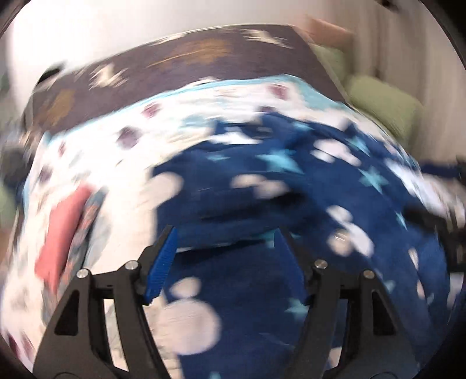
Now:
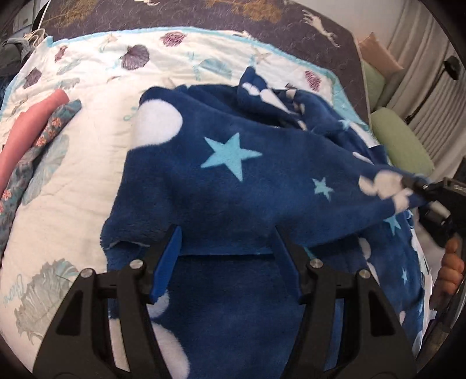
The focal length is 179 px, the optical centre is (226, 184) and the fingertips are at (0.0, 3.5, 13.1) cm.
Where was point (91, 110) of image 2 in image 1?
[115, 193]
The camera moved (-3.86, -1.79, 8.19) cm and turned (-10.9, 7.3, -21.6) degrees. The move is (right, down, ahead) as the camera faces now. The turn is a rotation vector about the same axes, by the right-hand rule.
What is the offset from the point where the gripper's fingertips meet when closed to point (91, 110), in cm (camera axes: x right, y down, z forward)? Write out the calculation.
In image 1: (115, 193)
Lens distortion: too large to triangulate
Depth by eye ~ 19.7 cm
Right of the camera ~ -20.4 cm
Down from the camera ~ -11.2 cm
Offset = (right, down, depth) - fingertips = (-20.4, -11.2, 19.7) - (0.0, 3.5, 13.1) = (-20.4, -14.7, 6.6) cm
Between the fingers? no
